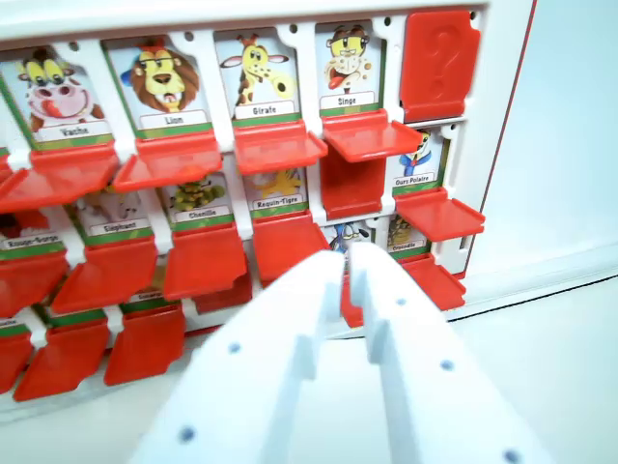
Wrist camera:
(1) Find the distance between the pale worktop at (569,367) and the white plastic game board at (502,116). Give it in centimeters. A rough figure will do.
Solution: 17 cm
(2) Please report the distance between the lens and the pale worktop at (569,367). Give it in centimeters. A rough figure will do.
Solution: 21 cm
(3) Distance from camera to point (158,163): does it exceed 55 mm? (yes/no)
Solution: yes
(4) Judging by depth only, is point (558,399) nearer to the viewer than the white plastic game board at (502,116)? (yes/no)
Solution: no
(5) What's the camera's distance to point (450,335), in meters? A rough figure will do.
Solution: 0.07 m
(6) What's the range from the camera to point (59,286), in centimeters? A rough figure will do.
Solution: 14 cm
